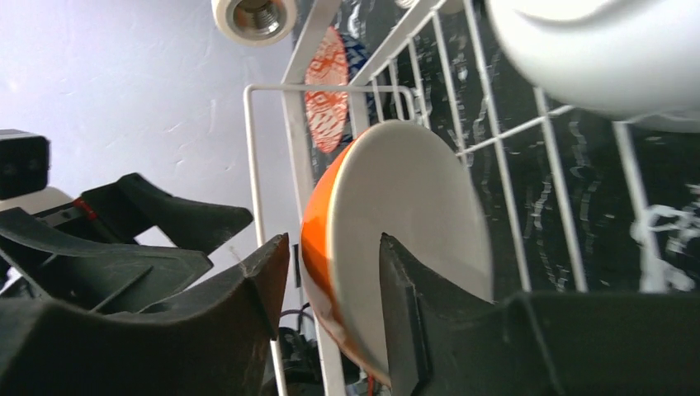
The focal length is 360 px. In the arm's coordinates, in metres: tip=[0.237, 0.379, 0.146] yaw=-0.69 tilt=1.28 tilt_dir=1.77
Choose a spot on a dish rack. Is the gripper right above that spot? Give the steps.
Dish rack: at (412, 20)
Spot straight below the gripper: (423, 231)
Error right in the picture: about -0.064 m
Error up in the picture: about 0.108 m
Picture right, in the arm's axes = (cos(yaw), sin(yaw)) = (cos(-0.69), sin(-0.69)) = (0.771, -0.637)
Picture up, in the arm's axes = (-sin(yaw), cos(yaw)) = (0.637, 0.771)
Move = error right * picture right + error up * picture up = -0.064 * (0.771, -0.637) + 0.108 * (0.637, 0.771) = (0.019, 0.124) m
Target = tip + move = (0.237, 0.379) + (0.019, 0.124) = (0.256, 0.503) m
Length of the move = sqrt(0.019^2 + 0.124^2) = 0.125 m
Lined up (within 0.02 m)? 0.125 >= 0.02, so no
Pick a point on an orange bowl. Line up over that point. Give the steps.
Orange bowl: at (394, 189)
Spot straight below the gripper: (423, 231)
Error right in the picture: about -0.005 m
Error up in the picture: about 0.020 m
Picture right, in the arm's axes = (cos(yaw), sin(yaw)) = (cos(-0.69), sin(-0.69)) = (0.771, -0.637)
Picture up, in the arm's axes = (-sin(yaw), cos(yaw)) = (0.637, 0.771)
Move = error right * picture right + error up * picture up = -0.005 * (0.771, -0.637) + 0.020 * (0.637, 0.771) = (0.009, 0.019) m
Target = tip + move = (0.237, 0.379) + (0.009, 0.019) = (0.246, 0.398) m
Length of the move = sqrt(0.009^2 + 0.019^2) = 0.021 m
Already lined up (within 0.02 m)? 0.021 >= 0.02, so no
